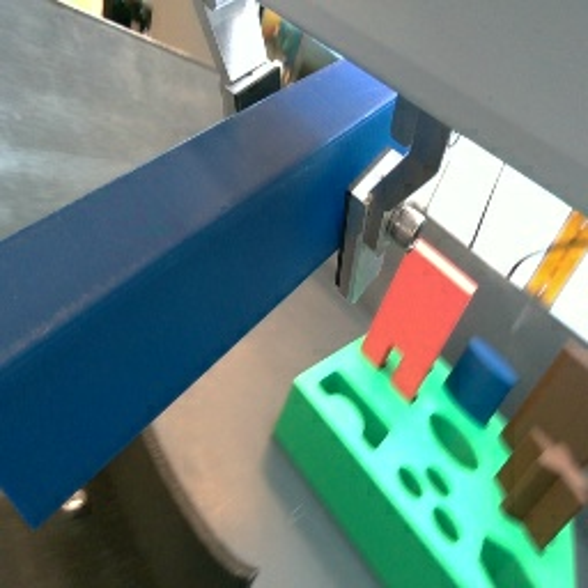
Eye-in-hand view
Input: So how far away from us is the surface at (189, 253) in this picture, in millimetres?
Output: 88
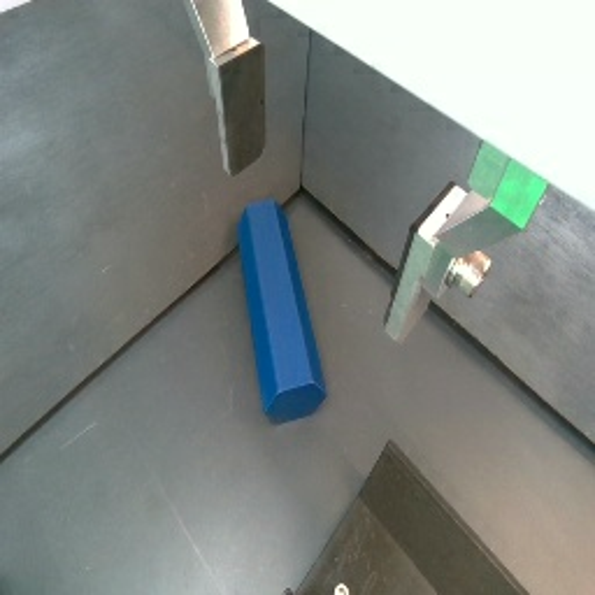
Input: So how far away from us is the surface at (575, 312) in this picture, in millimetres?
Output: 281
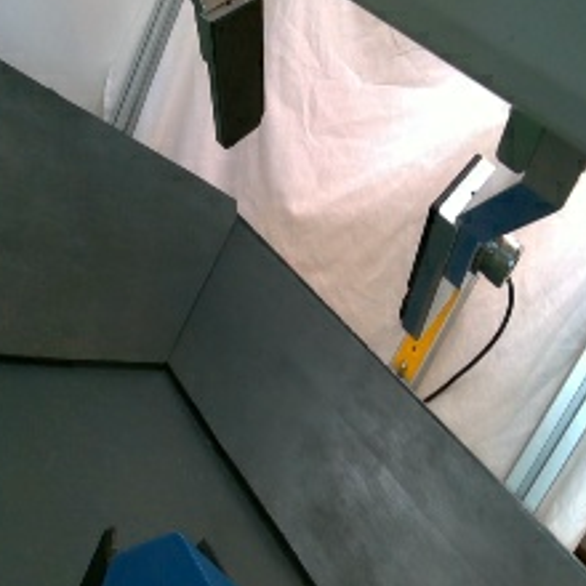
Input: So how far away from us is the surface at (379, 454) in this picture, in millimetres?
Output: 457
